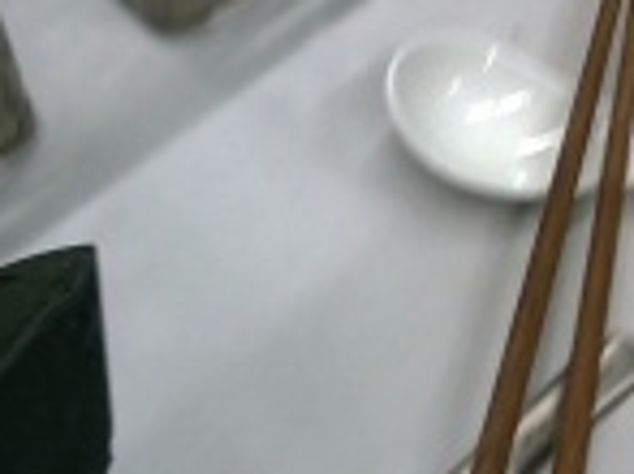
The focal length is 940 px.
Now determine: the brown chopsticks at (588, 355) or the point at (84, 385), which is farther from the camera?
The brown chopsticks at (588, 355)
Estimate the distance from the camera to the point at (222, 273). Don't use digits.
Twenty-two centimetres
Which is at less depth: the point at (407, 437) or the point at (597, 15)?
The point at (407, 437)
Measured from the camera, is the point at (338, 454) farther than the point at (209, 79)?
No
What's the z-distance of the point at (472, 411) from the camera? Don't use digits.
Twenty-one centimetres
